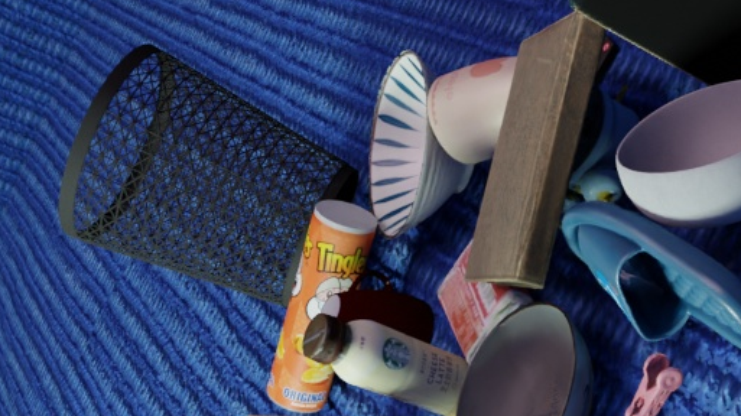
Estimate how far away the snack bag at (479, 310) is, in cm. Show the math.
Opposite edges: (528, 293), (464, 358)
Real size across the view: about 8.0 cm
Apparent size = sqrt((528 - 464)^2 + (358 - 293)^2) = 91 px
Focal length: about 1330 px
Distance = focal length * real size / apparent size = 1330 * 8.0 / 91 = 116.9 cm
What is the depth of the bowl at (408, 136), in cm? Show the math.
Opposite edges: (405, 50), (405, 232)
Real size across the view: about 17.5 cm
Apparent size = 232 - 50 = 182 px
Distance = focal length * real size / apparent size = 1330 * 17.5 / 182 = 127.9 cm
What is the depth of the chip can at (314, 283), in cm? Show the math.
Opposite edges: (349, 203), (288, 411)
Real size across the view: about 21.7 cm
Apparent size = sqrt((349 - 288)^2 + (411 - 203)^2) = 217 px
Distance = focal length * real size / apparent size = 1330 * 21.7 / 217 = 133.0 cm
